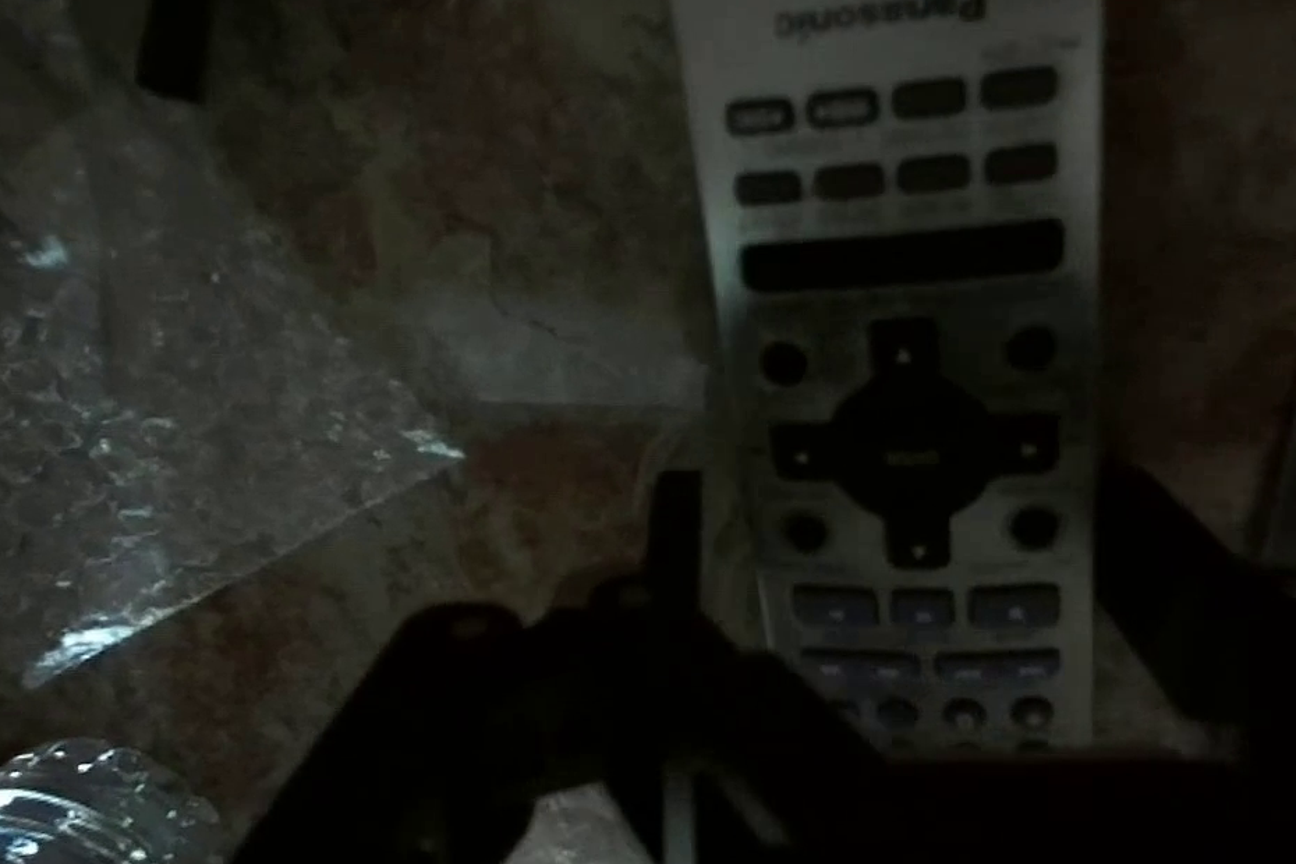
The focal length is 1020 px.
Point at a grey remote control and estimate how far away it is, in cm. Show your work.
Position in the image: (902, 211)
Opposite edges: (715, 319), (1097, 319)
Size in pixels = 1097 - 715 = 382 px
Real size: about 5.1 cm
Distance = focal length * real size / size in pixels = 1020 * 5.1 / 382 = 13.6 cm
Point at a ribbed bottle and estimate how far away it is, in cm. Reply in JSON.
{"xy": [87, 810], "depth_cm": 23.4}
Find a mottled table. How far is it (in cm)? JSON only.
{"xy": [520, 64], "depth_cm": 16.3}
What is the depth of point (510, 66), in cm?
16.3
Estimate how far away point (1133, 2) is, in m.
0.143
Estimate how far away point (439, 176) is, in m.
0.172
